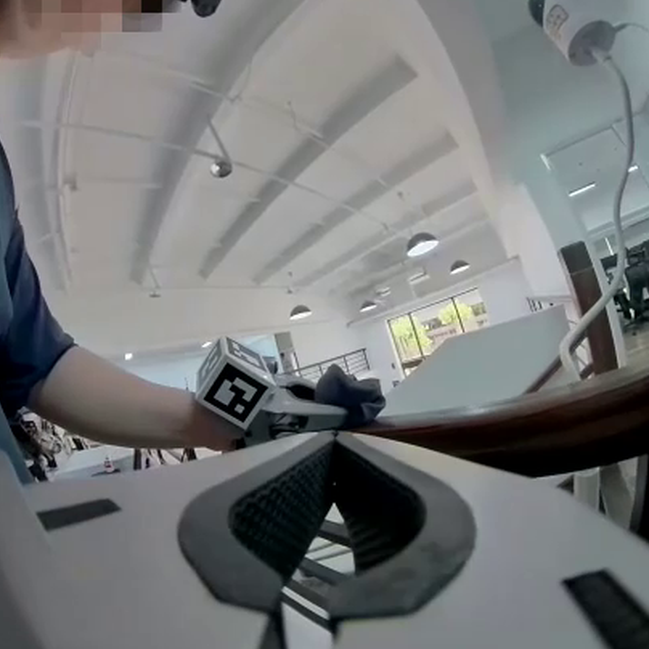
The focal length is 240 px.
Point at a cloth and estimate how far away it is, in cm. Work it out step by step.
Position in the image: (363, 399)
Edge pixels: (324, 372), (375, 417)
Size in pixels = √((375 - 324)² + (417 - 372)²) = 68 px
Real size ≈ 9.0 cm
Depth = focal length · real size / size in pixels = 240 · 9.0 / 68 = 31.8 cm
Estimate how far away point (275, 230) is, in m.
4.353
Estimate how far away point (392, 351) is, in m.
6.335
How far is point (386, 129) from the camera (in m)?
2.759
